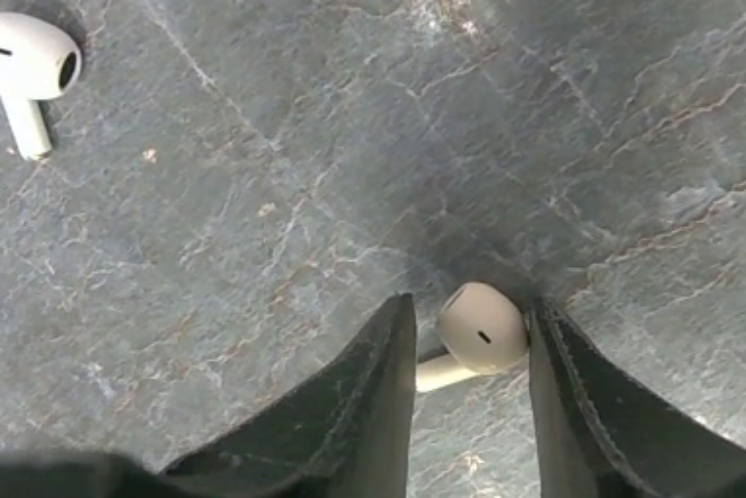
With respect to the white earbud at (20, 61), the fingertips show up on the right side of the frame.
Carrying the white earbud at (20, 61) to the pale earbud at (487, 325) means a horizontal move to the right in the frame.
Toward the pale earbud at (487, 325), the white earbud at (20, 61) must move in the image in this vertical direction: down.
